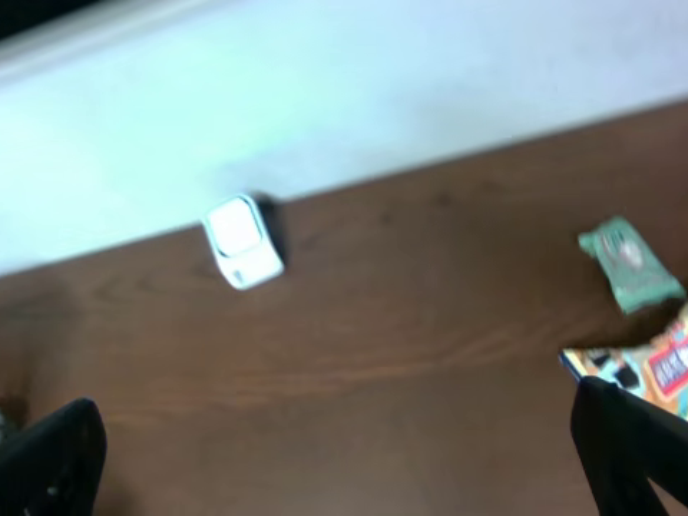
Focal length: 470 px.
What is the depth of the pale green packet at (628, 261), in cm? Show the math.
Physical size ~ 11.5 cm
Edge pixels: (603, 223), (655, 302)
Size in pixels = sqrt((655 - 603)**2 + (302 - 223)**2) = 95 px
Distance = focal length * physical size / size in pixels = 470 * 11.5 / 95 = 56.9 cm
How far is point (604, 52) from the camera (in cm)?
62.3
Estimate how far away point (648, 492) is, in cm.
8.0
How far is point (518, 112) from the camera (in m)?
0.699
